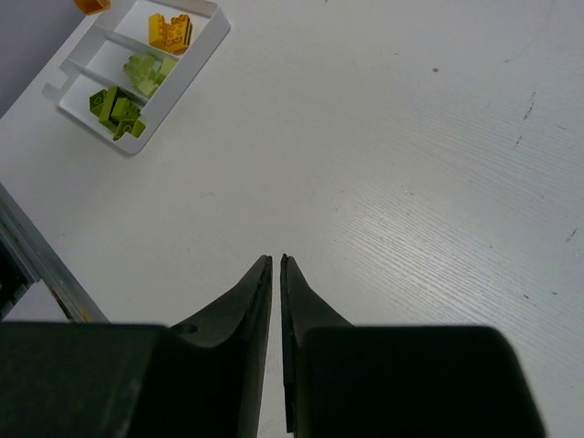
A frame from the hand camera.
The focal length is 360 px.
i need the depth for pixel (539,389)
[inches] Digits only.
11
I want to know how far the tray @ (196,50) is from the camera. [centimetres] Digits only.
53
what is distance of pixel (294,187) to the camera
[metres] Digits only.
0.43
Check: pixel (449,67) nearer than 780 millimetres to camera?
Yes.
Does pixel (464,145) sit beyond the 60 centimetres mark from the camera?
No.
